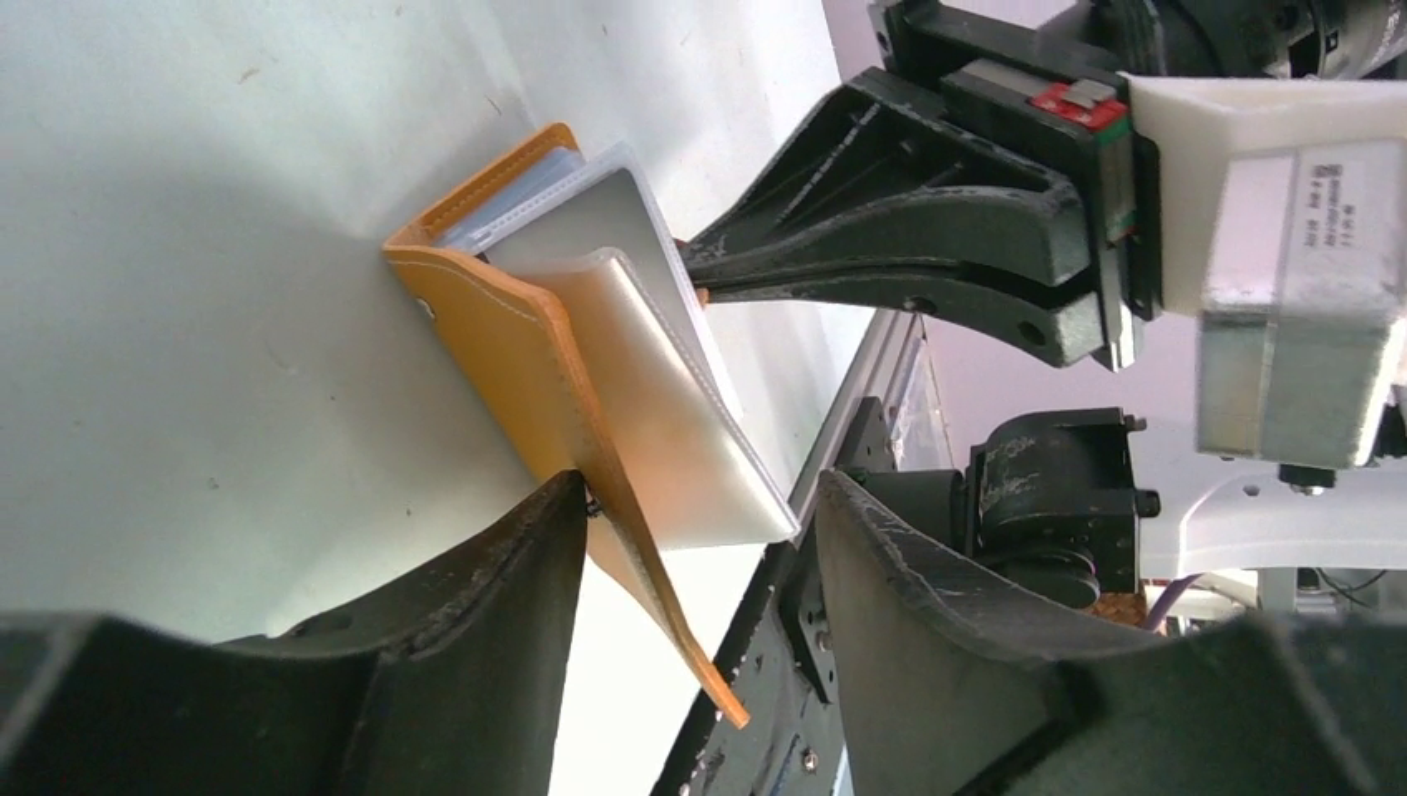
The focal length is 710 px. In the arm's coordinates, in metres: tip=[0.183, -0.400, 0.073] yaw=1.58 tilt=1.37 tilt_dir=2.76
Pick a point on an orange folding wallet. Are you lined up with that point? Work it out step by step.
Orange folding wallet: at (500, 319)
Spot straight below the gripper: (472, 504)
Offset right in the image ≈ -0.036 m, ignoring height (the point only appears right of the landing spot because of the viewpoint)
Offset up in the image ≈ 0.029 m
Image right, in the arm's axes = (cos(yaw), sin(yaw)) = (cos(1.58), sin(1.58)) = (-0.009, 1.000)
Image up, in the arm's axes = (-sin(yaw), cos(yaw)) = (-1.000, -0.009)
Move = offset right × image right + offset up × image up = -0.036 × (-0.009, 1.000) + 0.029 × (-1.000, -0.009) = (-0.029, -0.036) m
Goal = tip + move = (0.183, -0.400) + (-0.029, -0.036) = (0.154, -0.436) m
Distance to move = √((-0.029)² + (-0.036)²) = 0.046 m
Lined up (within 0.02 m)? 0.046 ≥ 0.02, so no
